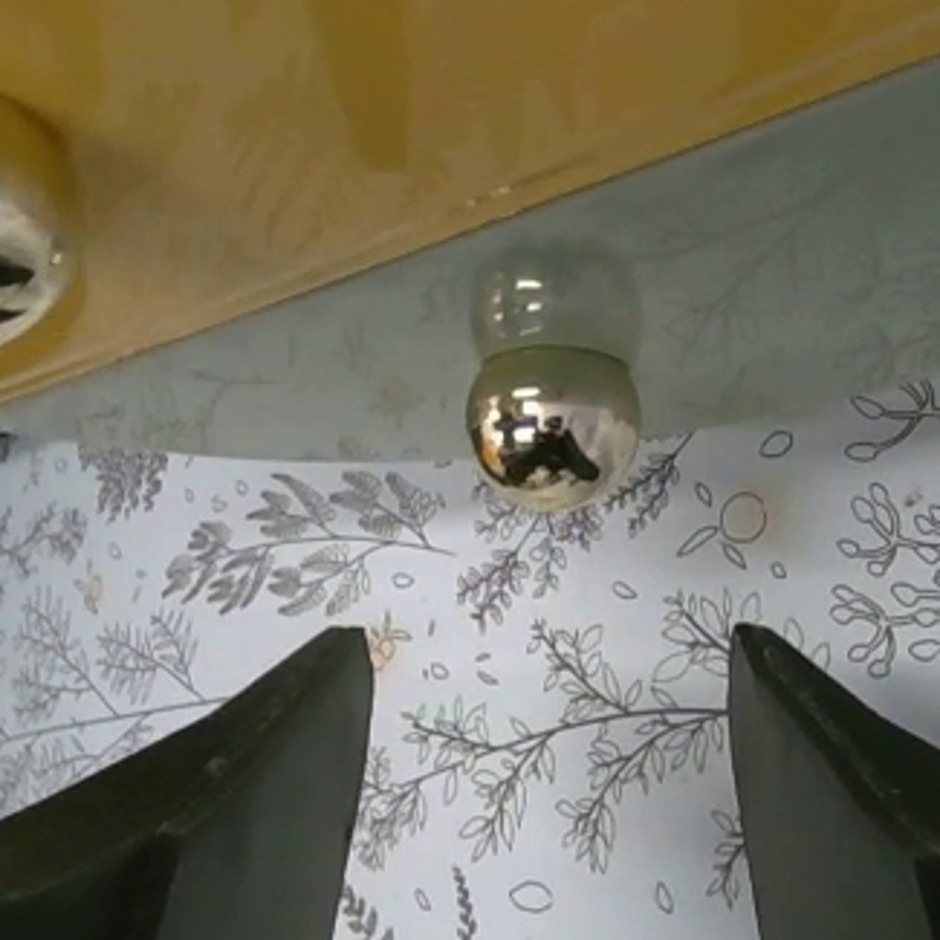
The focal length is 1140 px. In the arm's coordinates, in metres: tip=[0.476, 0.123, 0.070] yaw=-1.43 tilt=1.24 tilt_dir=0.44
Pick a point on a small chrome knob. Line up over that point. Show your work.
Small chrome knob: pixel (550, 420)
Going straight down, the gripper lands at: (761, 689)
Gap right in the image ≈ 0.012 m (measured in the arm's xy plane; from this camera angle, the point appears left of the landing spot)
Gap up in the image ≈ 0.027 m
Image right, in the arm's axes = (cos(yaw), sin(yaw)) = (cos(-1.43), sin(-1.43)) = (0.140, -0.990)
Image up, in the arm's axes = (-sin(yaw), cos(yaw)) = (0.990, 0.140)
Move = gap right × image right + gap up × image up = 0.012 × (0.140, -0.990) + 0.027 × (0.990, 0.140) = (0.028, -0.008) m
Goal = tip + move = (0.476, 0.123) + (0.028, -0.008) = (0.504, 0.115) m
Distance to move = √(0.028² + (-0.008)²) = 0.029 m
Lined up to begin with (within 0.02 m)? 0.029 ≥ 0.02, so no
